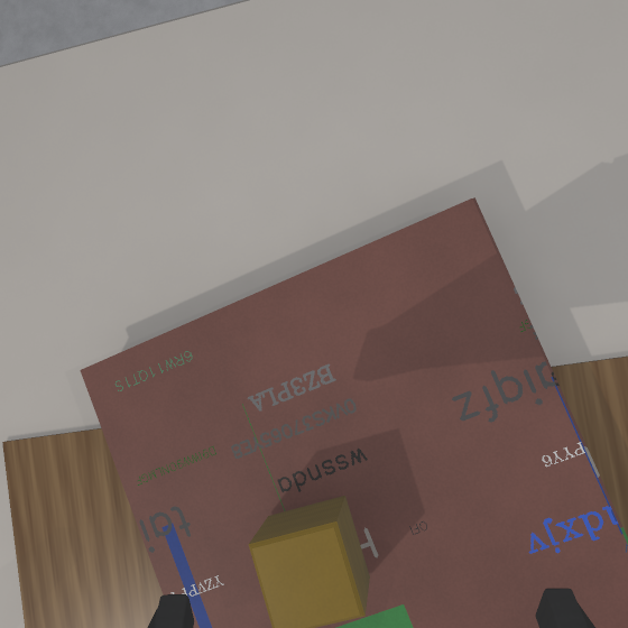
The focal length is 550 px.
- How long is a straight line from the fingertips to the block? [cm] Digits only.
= 3.1
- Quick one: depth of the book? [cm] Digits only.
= 17.0
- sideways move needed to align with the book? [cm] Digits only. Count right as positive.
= 0.8
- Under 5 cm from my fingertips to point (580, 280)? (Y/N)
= N.
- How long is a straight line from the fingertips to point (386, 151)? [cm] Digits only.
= 13.8
